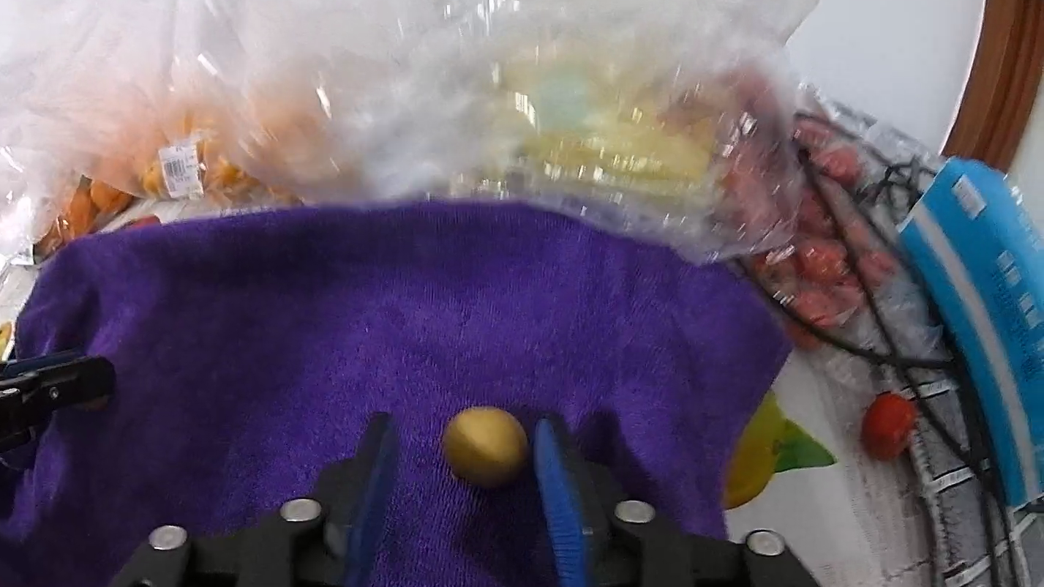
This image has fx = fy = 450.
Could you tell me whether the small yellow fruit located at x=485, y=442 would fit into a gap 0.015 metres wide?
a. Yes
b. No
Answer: b.
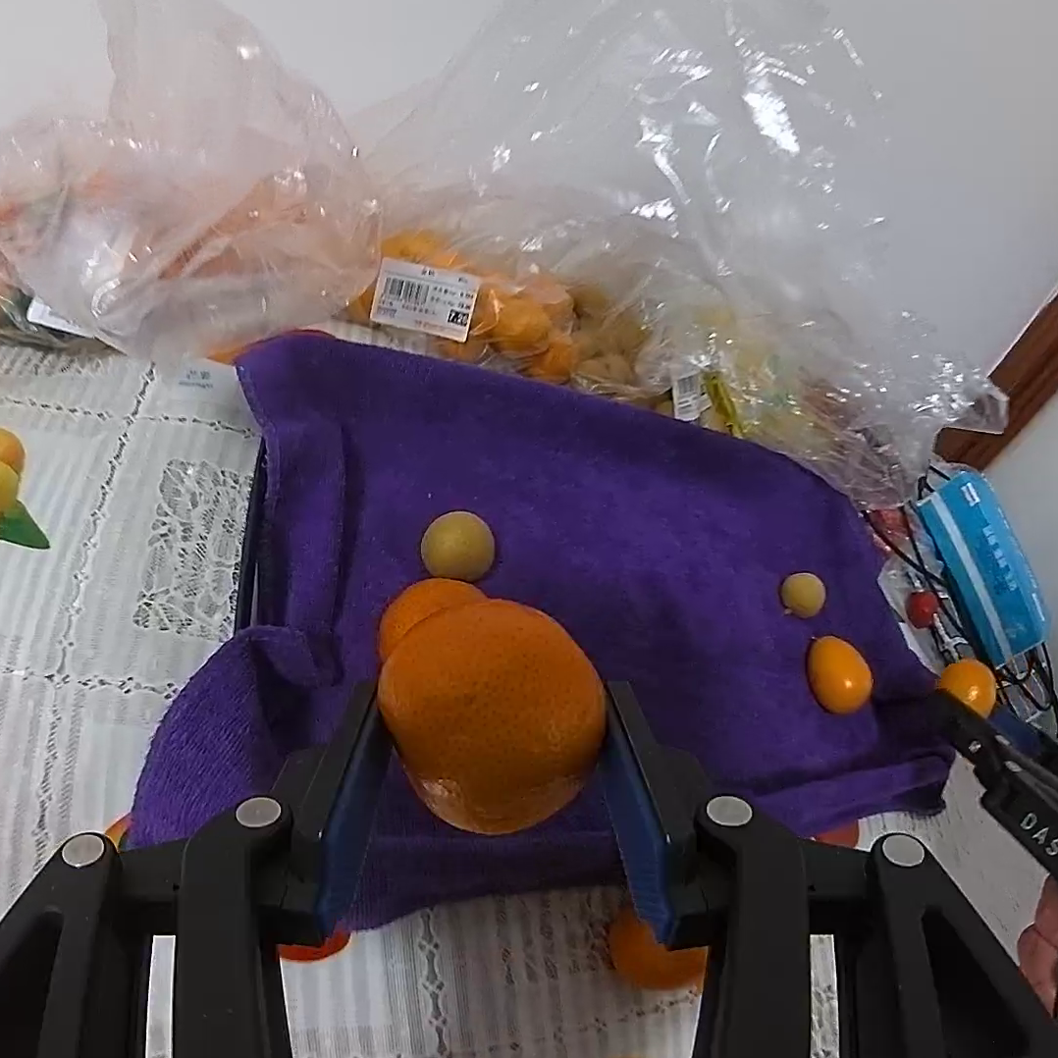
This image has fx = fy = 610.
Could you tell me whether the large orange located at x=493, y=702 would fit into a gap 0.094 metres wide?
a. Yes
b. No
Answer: a.
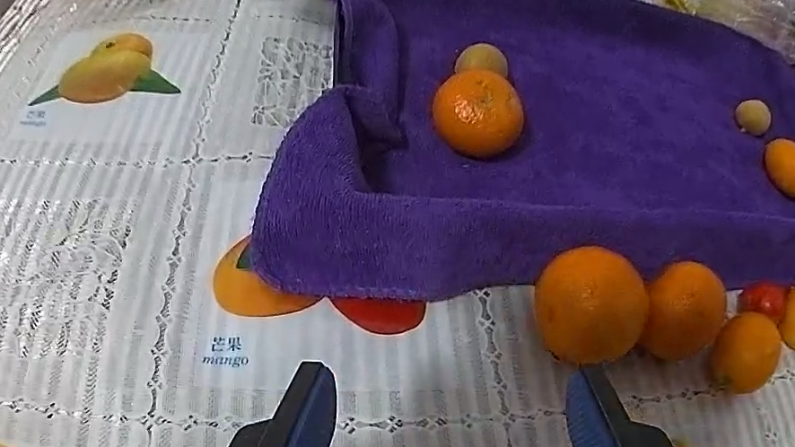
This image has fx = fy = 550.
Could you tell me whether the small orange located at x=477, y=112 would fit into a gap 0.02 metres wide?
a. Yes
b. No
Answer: b.
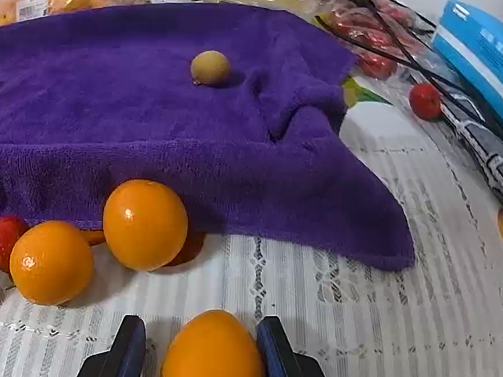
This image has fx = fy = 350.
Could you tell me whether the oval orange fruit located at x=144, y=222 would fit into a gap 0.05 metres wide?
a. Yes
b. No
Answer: a.
